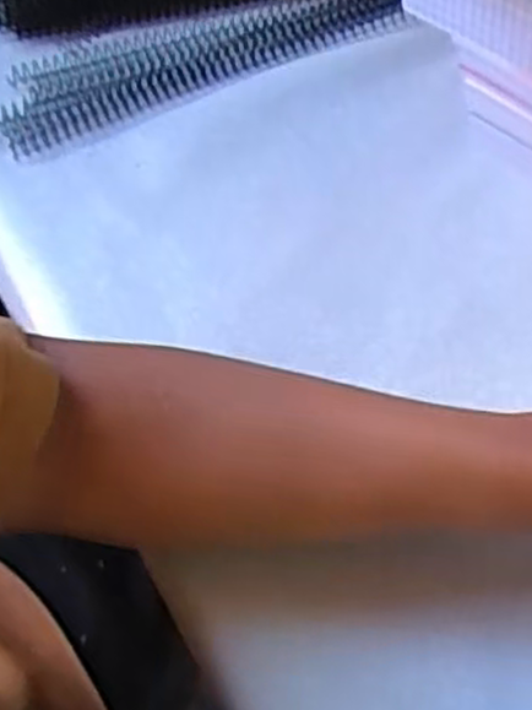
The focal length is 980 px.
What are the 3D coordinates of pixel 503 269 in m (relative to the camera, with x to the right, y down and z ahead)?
(0.118, -0.043, 0.481)

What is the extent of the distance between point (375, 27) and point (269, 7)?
6.9cm

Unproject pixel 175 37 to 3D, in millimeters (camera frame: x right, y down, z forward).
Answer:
(-54, -191, 583)

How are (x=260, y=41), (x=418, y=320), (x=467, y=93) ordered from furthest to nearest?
(x=260, y=41) → (x=467, y=93) → (x=418, y=320)

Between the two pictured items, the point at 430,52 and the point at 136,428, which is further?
the point at 430,52

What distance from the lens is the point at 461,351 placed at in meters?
0.458

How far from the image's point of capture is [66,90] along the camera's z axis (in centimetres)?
56.7

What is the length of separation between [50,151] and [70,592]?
0.803 feet

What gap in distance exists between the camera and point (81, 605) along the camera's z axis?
1.807 ft

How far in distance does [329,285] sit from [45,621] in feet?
0.768

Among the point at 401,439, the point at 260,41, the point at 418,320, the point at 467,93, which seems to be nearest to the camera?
the point at 401,439

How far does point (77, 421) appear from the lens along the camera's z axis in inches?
14.70

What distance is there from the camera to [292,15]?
0.589m

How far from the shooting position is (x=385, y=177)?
0.521 m

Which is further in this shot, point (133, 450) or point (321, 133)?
point (321, 133)

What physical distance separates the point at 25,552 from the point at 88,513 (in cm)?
20.4

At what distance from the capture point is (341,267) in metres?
0.489

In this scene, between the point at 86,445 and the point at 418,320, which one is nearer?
the point at 86,445

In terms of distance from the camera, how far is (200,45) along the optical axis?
1.891ft

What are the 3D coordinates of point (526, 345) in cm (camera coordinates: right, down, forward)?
(12.2, -0.5, 45.5)

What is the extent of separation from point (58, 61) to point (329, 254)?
0.212 metres

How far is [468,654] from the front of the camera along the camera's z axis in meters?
0.388

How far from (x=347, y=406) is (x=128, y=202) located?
198 mm
